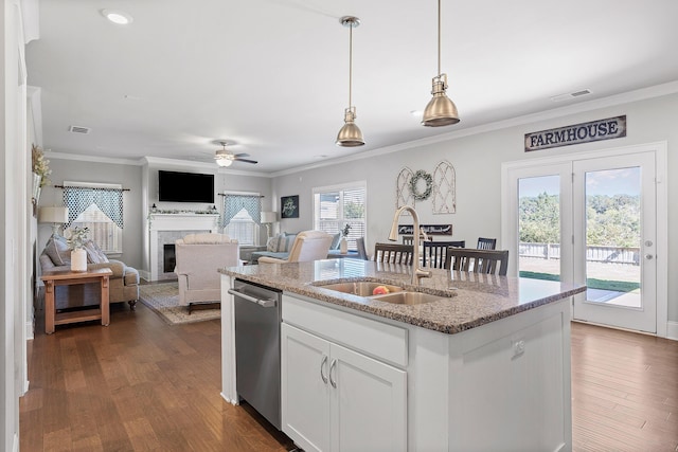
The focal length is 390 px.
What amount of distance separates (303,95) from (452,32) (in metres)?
1.84

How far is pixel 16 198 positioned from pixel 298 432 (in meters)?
1.92

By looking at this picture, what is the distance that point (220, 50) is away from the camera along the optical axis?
3.11 metres

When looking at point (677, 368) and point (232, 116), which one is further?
point (232, 116)

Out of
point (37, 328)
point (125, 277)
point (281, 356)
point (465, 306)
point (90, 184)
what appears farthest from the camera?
point (90, 184)

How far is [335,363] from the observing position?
165 centimetres

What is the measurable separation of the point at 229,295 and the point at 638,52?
12.3ft

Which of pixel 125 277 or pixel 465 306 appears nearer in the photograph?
pixel 465 306

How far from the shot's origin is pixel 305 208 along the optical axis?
29.6 feet

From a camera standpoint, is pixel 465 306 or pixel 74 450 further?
pixel 74 450

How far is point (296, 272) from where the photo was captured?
7.94 ft

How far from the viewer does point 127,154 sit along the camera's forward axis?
24.7 feet

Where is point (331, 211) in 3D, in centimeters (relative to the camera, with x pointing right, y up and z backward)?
(-17, 32, -841)

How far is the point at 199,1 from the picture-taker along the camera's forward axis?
2.45 m

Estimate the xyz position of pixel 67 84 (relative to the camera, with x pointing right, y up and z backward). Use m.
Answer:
(-2.69, 1.40, -3.81)

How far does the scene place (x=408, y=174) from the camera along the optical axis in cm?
653

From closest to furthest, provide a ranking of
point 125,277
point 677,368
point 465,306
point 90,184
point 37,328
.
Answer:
point 465,306, point 677,368, point 37,328, point 125,277, point 90,184

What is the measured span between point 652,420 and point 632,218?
2.54 m

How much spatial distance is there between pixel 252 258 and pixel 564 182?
6485 millimetres

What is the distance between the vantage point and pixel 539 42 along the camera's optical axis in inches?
117

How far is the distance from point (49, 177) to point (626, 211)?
9.11 meters

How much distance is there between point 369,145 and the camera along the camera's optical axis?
688cm

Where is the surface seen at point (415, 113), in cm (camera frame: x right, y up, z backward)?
(97, 142, -487)
